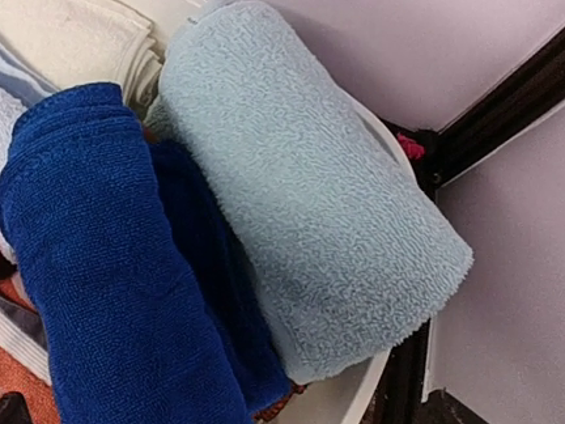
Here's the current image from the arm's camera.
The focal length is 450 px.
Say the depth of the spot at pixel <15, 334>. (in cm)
Depth: 16.2 cm.
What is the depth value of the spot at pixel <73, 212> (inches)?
5.4 in, roughly.
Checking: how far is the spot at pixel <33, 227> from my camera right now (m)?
Around 0.135 m.
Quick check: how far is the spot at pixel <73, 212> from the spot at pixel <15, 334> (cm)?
7.4 cm
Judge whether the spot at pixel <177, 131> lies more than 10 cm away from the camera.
yes
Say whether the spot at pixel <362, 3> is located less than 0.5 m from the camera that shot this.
yes
